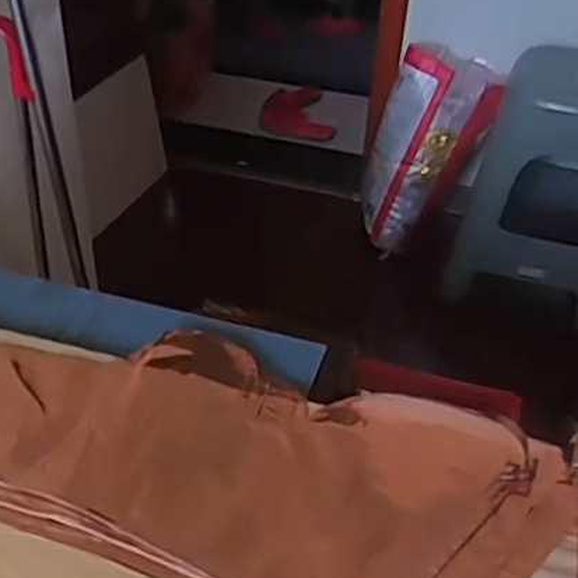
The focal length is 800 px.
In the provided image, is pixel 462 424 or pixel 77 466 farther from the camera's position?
pixel 462 424

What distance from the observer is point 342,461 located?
0.527m

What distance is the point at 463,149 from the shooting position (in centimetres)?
236.4

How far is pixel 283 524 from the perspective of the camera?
0.479 meters

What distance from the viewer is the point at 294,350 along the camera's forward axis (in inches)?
25.37

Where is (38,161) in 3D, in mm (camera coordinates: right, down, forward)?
(-395, -199, 1267)

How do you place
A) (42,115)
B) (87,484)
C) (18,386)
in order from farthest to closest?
(42,115) → (18,386) → (87,484)

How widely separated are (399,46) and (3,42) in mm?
1342

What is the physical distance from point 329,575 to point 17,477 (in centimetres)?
20.8

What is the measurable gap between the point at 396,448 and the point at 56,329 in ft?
0.995

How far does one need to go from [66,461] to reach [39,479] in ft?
0.066

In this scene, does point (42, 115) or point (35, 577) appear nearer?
point (35, 577)

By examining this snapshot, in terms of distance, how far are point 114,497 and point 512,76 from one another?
77.86 inches

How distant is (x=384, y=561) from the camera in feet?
1.523

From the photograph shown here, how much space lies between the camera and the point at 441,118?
2188 mm

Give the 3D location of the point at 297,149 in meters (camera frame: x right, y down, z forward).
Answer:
(0.026, -0.476, 2.821)

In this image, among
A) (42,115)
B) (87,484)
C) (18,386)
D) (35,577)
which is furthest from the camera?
(42,115)

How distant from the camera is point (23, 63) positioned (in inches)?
45.07

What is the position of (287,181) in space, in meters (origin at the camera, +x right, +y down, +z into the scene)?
(-0.007, -0.345, 2.648)

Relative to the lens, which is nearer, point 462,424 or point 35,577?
point 35,577

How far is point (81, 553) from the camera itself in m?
0.460

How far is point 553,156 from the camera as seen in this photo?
6.731 feet

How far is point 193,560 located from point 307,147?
2470mm
